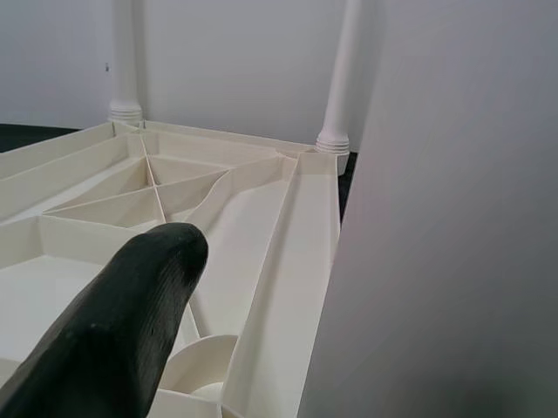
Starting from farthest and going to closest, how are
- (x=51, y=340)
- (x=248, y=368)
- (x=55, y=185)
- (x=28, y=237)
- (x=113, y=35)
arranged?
(x=113, y=35)
(x=55, y=185)
(x=28, y=237)
(x=248, y=368)
(x=51, y=340)

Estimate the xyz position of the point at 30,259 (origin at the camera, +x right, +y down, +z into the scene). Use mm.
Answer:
(-177, 40, 249)

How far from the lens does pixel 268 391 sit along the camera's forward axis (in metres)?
0.165

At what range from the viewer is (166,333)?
0.237ft

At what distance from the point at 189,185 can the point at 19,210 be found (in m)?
0.152

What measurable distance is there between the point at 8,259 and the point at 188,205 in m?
0.149

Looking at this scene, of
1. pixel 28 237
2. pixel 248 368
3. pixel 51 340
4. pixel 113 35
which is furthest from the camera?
pixel 113 35

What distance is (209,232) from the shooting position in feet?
1.014

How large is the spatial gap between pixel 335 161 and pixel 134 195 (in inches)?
10.00

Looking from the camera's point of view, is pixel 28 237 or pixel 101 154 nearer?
pixel 28 237

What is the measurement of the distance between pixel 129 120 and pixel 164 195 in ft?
0.840

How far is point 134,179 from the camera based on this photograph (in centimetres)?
39.2

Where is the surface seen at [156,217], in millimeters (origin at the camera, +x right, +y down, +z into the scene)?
(-114, 13, 323)

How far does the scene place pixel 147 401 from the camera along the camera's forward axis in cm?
6.7

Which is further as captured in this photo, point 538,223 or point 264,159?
point 264,159

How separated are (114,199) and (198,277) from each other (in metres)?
0.233

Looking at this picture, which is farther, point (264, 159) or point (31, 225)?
point (264, 159)

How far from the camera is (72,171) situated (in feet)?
1.252

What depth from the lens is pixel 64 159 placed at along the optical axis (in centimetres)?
37.5

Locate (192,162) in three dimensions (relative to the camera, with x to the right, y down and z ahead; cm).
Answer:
(-11.4, -5.3, 45.8)

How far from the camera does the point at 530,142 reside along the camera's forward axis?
2.24 inches

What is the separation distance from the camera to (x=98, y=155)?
41.7 centimetres
